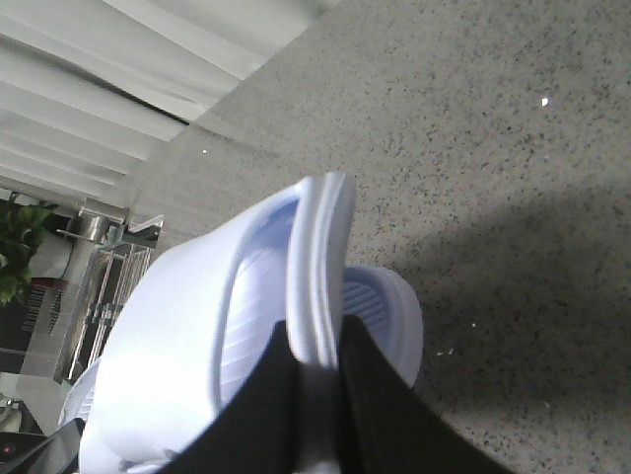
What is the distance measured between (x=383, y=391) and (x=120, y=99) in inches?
35.91

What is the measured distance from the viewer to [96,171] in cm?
124.9

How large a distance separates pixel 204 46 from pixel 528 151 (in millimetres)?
509

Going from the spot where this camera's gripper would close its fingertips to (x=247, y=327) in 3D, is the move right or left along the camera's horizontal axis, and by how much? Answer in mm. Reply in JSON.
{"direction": "left", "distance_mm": 21}

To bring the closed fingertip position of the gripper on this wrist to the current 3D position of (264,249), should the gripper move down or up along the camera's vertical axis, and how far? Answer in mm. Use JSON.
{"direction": "up", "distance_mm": 25}

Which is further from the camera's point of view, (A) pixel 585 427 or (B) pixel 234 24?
(B) pixel 234 24

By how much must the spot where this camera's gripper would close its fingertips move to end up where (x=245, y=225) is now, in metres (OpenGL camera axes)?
(-0.021, 0.032, -0.018)

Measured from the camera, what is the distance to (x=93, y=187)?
137.5 cm

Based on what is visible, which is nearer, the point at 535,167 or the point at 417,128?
the point at 535,167

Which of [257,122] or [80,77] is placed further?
[80,77]

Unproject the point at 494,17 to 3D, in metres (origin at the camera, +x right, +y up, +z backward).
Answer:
(0.120, 0.143, -0.334)

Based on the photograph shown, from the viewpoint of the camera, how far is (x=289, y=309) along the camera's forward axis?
9.6 centimetres

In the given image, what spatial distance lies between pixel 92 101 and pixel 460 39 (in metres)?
0.731

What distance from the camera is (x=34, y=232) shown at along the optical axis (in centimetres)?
152.6

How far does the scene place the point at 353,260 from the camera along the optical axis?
0.372 m

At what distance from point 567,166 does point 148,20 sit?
1.814ft

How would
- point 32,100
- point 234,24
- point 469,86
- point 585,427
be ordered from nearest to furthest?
point 585,427 < point 469,86 < point 234,24 < point 32,100

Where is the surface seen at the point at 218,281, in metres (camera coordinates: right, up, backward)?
(-0.028, -0.015, -0.132)

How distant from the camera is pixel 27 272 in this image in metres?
1.528

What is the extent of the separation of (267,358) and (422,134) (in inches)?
11.35

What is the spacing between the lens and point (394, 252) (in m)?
0.336

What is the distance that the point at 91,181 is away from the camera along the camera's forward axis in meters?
1.333

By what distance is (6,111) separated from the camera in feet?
3.207

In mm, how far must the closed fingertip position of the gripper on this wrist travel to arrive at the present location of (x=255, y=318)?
28

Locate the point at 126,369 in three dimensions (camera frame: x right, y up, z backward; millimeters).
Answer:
(-56, -41, -141)

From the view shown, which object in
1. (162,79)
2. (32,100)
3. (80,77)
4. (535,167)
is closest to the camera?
(535,167)

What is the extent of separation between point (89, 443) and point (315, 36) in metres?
0.482
